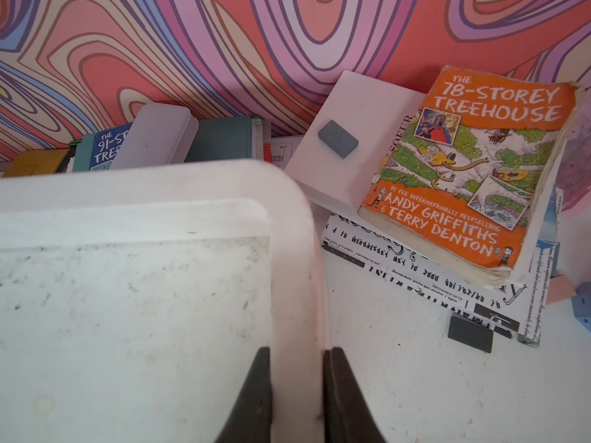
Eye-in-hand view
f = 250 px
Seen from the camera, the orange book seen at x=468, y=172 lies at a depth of 22.9 cm.
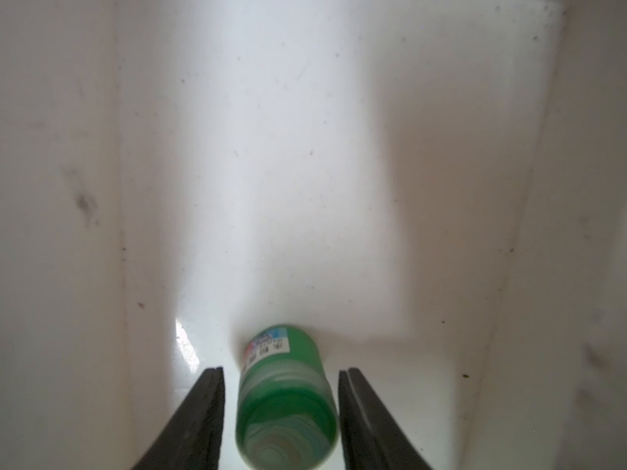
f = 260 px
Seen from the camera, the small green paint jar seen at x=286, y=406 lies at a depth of 8.2 cm.
